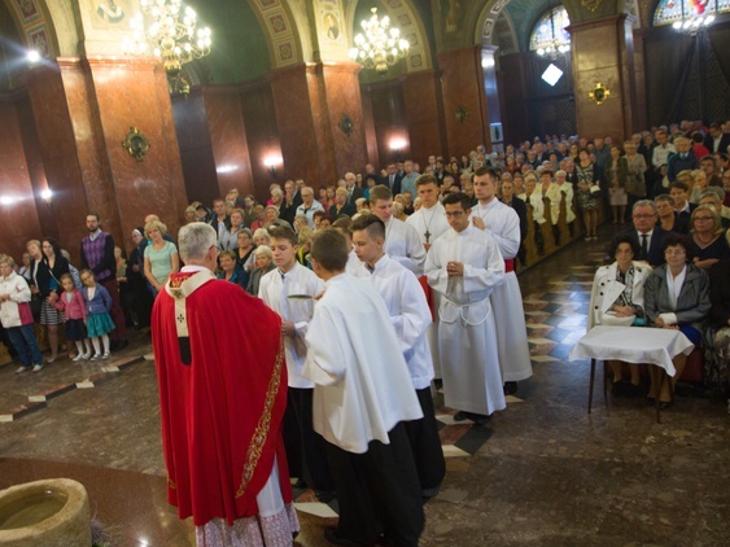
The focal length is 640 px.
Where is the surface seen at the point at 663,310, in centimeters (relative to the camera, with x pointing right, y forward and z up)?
(241, 539, -30)

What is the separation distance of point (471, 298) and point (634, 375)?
1559mm

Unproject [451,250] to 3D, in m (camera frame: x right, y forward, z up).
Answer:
(0.69, 5.22, 0.18)

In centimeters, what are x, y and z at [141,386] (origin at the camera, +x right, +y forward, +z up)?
(-259, 727, -132)

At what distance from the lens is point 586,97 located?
18428 millimetres

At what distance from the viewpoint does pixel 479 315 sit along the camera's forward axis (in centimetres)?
506

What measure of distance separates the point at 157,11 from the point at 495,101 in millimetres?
13483

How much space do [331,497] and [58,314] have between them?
242 inches

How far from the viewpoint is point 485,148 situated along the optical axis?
2001 cm

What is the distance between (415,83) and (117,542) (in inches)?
724

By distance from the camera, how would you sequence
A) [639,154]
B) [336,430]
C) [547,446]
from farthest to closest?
[639,154] > [547,446] > [336,430]

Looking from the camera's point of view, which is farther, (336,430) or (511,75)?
(511,75)

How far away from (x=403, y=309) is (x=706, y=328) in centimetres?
287

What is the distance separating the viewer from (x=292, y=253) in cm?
430

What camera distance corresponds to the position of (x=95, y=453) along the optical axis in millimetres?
5548

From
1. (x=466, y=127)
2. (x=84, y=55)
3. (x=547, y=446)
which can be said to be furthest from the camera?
(x=466, y=127)

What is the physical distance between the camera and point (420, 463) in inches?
161

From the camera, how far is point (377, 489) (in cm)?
337

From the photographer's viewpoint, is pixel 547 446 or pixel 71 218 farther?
pixel 71 218

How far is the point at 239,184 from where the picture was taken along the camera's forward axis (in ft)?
55.5

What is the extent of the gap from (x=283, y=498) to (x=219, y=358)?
0.89 meters

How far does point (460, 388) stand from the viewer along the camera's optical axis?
518cm

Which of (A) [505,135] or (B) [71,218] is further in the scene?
(A) [505,135]
